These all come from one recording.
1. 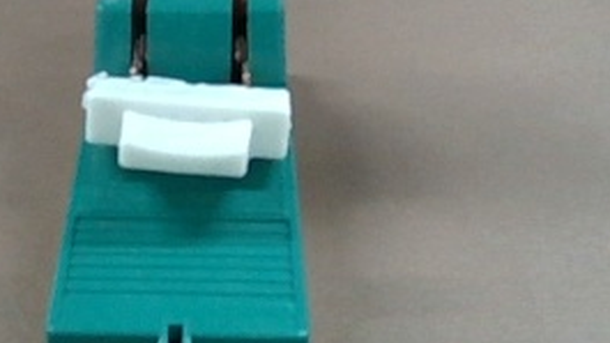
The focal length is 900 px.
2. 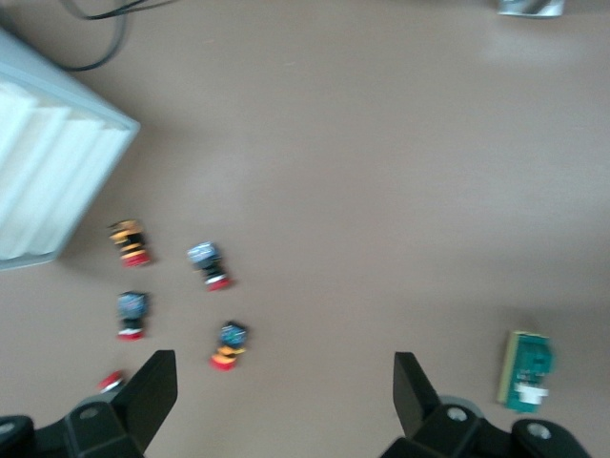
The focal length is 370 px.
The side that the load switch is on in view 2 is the right.
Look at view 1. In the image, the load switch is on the left.
